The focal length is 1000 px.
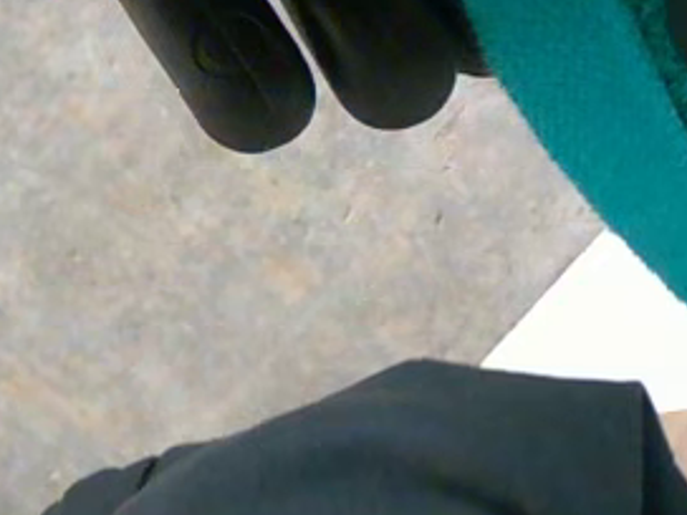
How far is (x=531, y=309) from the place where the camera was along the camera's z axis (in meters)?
0.73

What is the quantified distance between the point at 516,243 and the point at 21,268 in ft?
1.08

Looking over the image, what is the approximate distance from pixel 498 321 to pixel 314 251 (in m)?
0.15

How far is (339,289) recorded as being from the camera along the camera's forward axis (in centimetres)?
70.1

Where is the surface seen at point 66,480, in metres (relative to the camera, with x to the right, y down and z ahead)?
(-0.178, 0.145, 0.714)

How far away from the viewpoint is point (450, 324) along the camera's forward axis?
72.2 cm

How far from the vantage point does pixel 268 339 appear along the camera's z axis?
70.3 cm

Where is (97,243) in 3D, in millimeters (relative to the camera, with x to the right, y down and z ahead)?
(-153, -11, 666)

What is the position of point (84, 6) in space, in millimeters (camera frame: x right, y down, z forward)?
(-156, -155, 622)

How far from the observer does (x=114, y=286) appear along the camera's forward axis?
26.62 inches

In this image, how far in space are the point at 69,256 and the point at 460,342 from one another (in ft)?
0.89

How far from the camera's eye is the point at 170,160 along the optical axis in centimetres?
65.7

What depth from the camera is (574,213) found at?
71.6 cm

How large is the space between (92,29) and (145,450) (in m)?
0.28

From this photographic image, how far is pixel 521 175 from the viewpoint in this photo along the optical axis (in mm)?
703

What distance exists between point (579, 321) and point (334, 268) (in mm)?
171

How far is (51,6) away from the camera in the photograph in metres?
0.62
